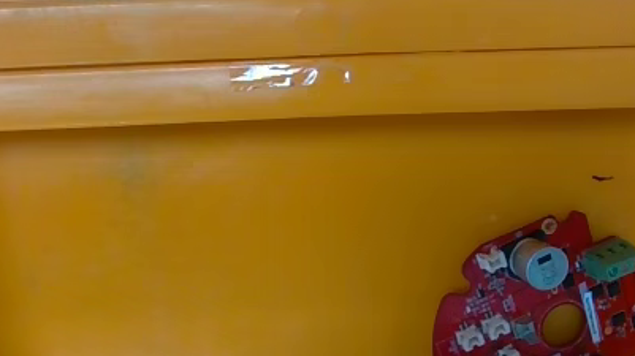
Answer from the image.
I'd like to know the width of the silver capacitor near <534, 263>. Measure in cm. Roughly is fine.
2 cm.
